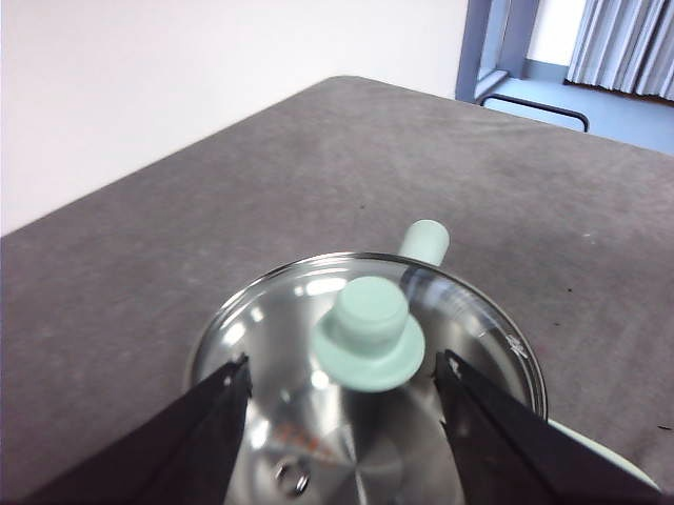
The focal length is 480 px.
Give the depth of the spot at 24,374 relative to the camera. Roughly is fine. Spell it out. Three hundred eighty-five millimetres
I want to know how far the spot at 162,54 is from the camera. Roughly is fine. Spell it out. Six hundred two millimetres
What's the depth to the spot at 55,267? Roughly is fine. Spell it out. Four hundred eighty-three millimetres
Quick one: depth of the spot at 399,105? Roughly is fine. Spell it out. Eight hundred nine millimetres
Which object lies further away from the lens, the spot at 241,254 or the spot at 23,441? The spot at 241,254
depth from camera for the spot at 531,217
Roughly is fine. Spell it out. Five hundred sixty-four millimetres
